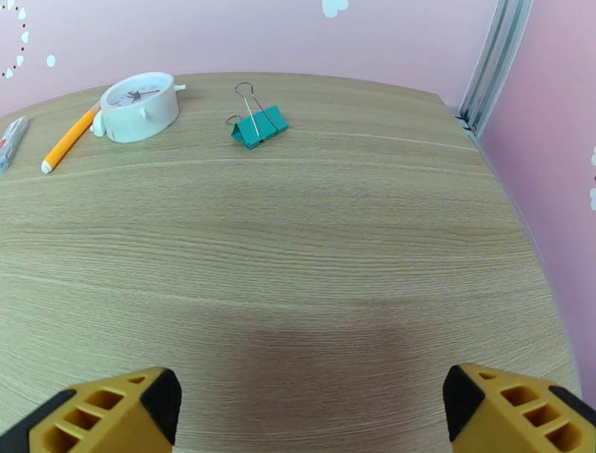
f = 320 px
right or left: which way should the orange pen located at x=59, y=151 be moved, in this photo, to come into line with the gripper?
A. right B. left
A.
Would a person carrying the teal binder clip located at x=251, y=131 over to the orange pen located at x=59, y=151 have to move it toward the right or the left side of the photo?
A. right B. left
B.
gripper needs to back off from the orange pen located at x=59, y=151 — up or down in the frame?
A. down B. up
A.
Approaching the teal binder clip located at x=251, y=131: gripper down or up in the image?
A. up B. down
A.
